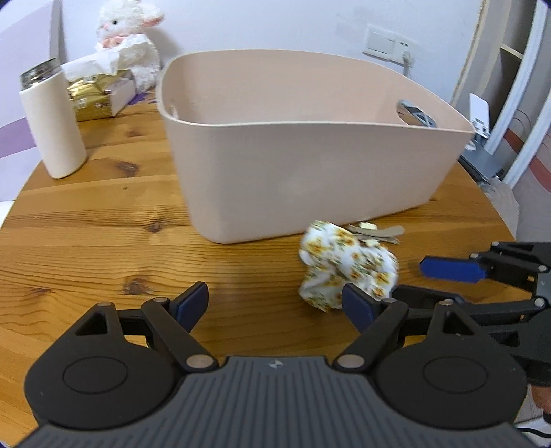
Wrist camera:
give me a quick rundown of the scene A wooden surface holds a large pale pinkish bin with a crumpled white, tan and brown cloth in front of it. Black gripper parts show at the bottom and right of the view. Farther back are a white cylinder, a plush toy and a yellowish box, with a pale wall behind.
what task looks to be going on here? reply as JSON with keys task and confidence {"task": "picking up the crumpled patterned cloth, possibly to put it in the bin", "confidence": "medium"}
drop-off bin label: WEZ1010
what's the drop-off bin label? WEZ1010
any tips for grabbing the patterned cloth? Pinch a raised fold from above and lift slowly, since it's soft and will change shape.
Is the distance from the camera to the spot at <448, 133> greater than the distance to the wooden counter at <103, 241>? nope
